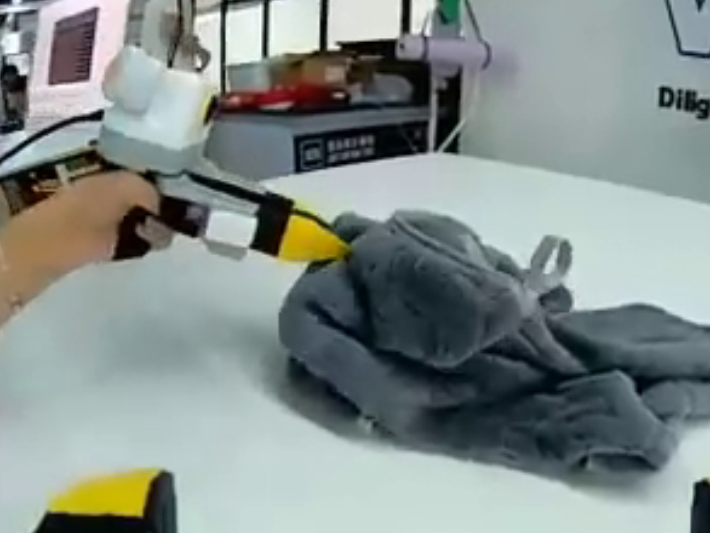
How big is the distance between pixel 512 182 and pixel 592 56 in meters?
1.893

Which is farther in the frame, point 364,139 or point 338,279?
point 364,139

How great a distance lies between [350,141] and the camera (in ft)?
8.178

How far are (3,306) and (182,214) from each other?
5.52 inches

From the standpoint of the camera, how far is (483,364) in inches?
10.71

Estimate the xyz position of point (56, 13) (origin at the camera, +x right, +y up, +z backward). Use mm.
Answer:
(-537, 419, -696)

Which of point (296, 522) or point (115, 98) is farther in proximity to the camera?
point (115, 98)

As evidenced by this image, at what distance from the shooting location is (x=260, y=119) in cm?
232.4

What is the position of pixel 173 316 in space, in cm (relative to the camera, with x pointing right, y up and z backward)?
(-16.0, -4.4, -42.8)

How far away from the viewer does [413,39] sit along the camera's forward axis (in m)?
2.144

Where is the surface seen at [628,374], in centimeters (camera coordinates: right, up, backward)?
(15.7, -6.5, -26.2)

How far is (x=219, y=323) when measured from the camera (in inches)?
16.41

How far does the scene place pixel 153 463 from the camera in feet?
0.848

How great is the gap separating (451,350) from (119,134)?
9.26 inches

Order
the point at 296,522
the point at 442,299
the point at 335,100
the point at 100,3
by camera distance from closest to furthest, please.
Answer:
the point at 296,522
the point at 442,299
the point at 100,3
the point at 335,100

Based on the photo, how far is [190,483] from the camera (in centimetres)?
24.6

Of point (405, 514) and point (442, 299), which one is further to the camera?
point (442, 299)

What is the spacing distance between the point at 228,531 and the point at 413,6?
386.6cm

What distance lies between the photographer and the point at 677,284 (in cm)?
45.2

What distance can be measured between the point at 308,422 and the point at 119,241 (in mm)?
171

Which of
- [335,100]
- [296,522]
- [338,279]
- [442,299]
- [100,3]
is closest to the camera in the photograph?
[296,522]

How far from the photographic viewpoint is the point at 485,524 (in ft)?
0.702

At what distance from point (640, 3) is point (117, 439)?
2.723 meters
